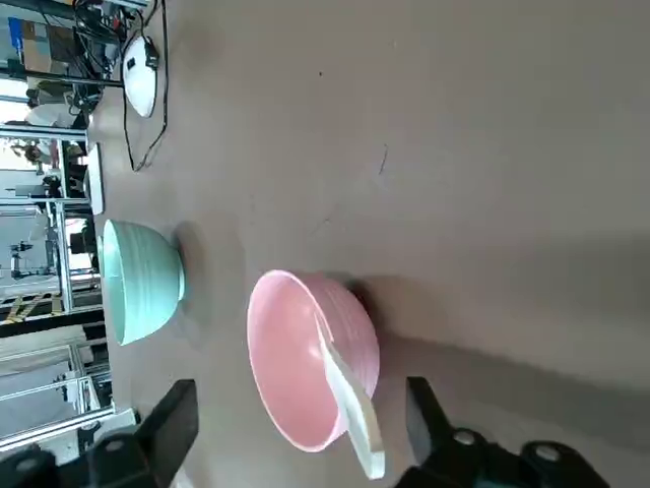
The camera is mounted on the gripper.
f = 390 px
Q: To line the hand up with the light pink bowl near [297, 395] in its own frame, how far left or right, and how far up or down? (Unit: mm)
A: 14 left, 74 down
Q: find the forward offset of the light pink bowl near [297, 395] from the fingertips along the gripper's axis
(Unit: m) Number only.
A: 0.132
